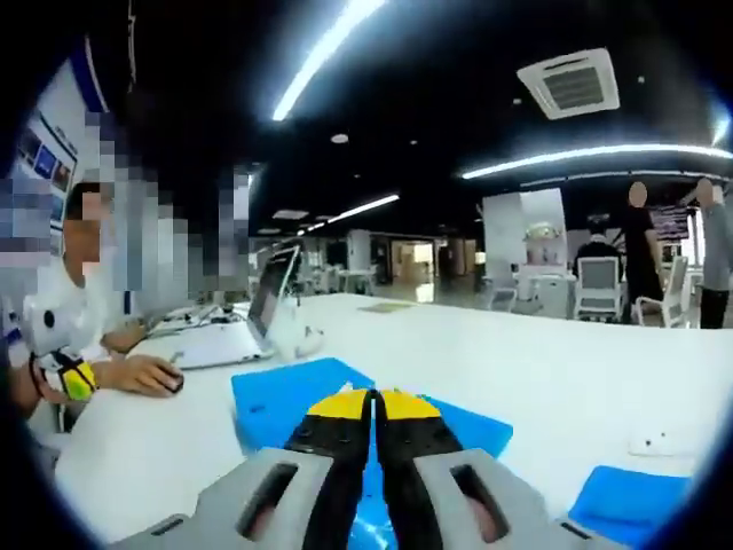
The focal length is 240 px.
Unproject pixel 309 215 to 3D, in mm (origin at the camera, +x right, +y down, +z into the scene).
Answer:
(-1271, -1231, 4686)

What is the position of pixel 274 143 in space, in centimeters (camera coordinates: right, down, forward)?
(-131.8, -178.4, 270.0)

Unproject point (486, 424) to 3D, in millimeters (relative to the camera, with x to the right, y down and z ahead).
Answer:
(105, 137, 176)

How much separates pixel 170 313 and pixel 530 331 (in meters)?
1.480

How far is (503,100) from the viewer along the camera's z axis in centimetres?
166.2

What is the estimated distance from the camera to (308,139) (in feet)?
8.868

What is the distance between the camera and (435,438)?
0.214ft

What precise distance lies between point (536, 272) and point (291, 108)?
149.79 inches

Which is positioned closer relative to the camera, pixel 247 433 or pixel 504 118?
pixel 247 433

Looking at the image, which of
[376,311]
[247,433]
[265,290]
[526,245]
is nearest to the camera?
[247,433]

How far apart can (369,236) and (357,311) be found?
3.748 meters

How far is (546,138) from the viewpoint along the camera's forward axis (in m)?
2.067

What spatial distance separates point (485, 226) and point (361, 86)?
3.488 m

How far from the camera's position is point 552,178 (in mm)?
3343

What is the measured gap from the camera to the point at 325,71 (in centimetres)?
154.9

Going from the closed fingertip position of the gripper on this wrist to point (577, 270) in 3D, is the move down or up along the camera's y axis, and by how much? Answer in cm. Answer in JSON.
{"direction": "up", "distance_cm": 10.9}

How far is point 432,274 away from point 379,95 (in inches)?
125.39

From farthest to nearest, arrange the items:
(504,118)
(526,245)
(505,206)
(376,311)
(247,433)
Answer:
(505,206) → (526,245) → (504,118) → (376,311) → (247,433)

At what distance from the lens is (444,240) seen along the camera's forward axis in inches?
170.41

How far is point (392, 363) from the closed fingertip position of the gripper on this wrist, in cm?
35.8

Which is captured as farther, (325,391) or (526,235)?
(526,235)

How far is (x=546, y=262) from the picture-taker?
287.5 centimetres

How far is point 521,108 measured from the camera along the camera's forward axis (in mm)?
1691

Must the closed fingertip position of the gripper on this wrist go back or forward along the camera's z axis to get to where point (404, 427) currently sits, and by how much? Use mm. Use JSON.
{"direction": "back", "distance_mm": 54}

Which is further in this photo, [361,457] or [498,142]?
[498,142]

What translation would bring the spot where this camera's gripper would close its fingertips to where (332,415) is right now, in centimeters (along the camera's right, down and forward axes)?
(-2.6, -0.2, -4.7)

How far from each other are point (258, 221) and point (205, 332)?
4.643 metres
